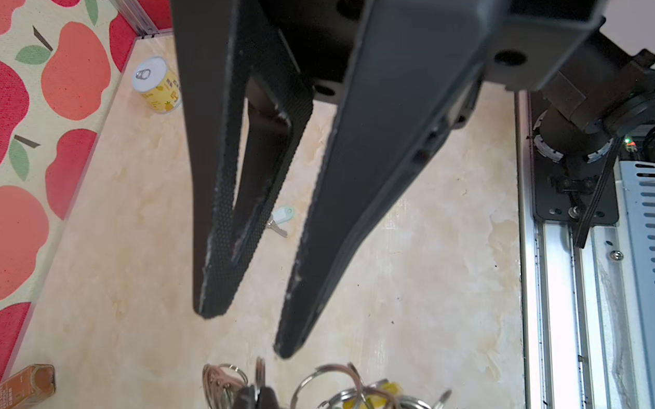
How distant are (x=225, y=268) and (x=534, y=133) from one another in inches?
18.71

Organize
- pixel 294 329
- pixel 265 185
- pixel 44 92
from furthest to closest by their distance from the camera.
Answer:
pixel 44 92, pixel 265 185, pixel 294 329

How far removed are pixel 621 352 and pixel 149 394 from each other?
525 mm

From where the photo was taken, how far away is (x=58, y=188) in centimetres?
58.5

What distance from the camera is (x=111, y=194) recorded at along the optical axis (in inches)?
22.59

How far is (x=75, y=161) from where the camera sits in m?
0.62

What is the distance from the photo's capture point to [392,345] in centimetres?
42.2

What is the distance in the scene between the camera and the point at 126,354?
46.2 centimetres

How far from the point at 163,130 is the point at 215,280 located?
607 millimetres

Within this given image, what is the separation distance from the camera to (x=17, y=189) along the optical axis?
1.682 feet

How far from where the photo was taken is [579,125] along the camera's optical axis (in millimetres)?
371

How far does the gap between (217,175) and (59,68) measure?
73.6cm

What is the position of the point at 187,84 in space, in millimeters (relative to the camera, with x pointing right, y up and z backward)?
(-34, 27, -79)

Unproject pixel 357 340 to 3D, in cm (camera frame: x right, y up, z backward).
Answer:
(3.0, -15.0, -42.9)

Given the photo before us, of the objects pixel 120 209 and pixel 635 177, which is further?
pixel 120 209

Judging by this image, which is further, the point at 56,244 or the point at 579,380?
the point at 56,244

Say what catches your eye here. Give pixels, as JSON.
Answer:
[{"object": "keys", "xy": [282, 215]}, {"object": "yellow tag", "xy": [378, 395]}]

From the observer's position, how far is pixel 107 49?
68.3 cm
